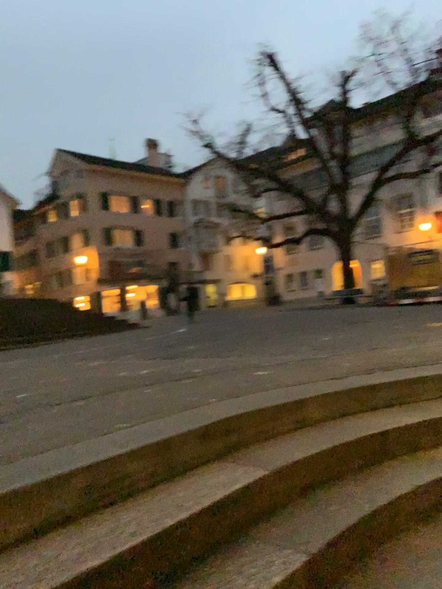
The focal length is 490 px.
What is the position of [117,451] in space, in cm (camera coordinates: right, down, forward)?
(-38, 60, 180)

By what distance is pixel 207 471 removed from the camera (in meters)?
2.02

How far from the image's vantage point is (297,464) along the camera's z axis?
82.8 inches

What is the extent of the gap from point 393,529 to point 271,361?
267 centimetres

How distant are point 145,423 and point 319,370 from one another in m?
1.81

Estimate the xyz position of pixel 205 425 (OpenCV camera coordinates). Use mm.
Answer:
(-66, 598, 2135)

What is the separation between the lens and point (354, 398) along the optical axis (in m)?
2.86

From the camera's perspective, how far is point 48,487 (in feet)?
5.16

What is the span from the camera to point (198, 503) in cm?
167

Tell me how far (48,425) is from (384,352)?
3.02m

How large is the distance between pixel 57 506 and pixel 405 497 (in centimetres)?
138

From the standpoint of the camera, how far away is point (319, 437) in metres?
2.44

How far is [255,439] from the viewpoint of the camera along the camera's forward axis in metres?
2.40

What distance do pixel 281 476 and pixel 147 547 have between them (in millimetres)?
721

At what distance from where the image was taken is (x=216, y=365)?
15.1 feet

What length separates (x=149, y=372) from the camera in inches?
177

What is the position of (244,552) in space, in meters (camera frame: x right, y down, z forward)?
(0.08, 0.89, 1.66)
